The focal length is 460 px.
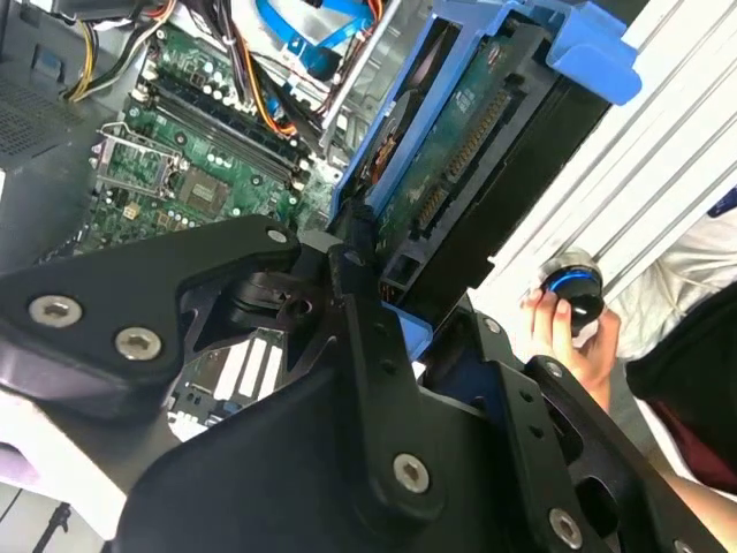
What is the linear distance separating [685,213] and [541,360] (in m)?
0.455

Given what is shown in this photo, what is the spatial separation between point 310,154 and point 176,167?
125 mm

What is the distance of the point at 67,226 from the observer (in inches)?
17.00

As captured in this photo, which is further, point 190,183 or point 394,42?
point 190,183

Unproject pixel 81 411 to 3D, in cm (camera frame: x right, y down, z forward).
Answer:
(-4.0, 1.9, 6.4)

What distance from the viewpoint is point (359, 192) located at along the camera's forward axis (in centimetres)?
16.6

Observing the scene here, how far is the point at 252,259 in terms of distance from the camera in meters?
0.097

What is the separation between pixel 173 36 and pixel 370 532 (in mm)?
409

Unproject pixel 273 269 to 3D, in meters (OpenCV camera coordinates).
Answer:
(-0.021, -0.001, 0.104)

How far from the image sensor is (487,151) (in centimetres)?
10.2

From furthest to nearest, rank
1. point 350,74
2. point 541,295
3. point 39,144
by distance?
point 541,295
point 39,144
point 350,74

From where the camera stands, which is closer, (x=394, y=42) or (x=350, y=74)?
(x=350, y=74)

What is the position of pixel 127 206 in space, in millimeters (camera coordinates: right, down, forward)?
(-229, -65, 435)

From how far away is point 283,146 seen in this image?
40.4cm

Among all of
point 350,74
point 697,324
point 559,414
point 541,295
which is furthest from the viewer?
point 697,324

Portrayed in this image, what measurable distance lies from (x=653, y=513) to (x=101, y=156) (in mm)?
458

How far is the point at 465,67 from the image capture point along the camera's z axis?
0.119 metres

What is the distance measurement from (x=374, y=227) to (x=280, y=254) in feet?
0.136

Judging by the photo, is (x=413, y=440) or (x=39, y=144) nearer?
(x=413, y=440)

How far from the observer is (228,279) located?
0.094 metres

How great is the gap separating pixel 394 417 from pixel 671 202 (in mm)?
500

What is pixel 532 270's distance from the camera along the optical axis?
1.648ft

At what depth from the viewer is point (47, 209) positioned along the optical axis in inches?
14.45
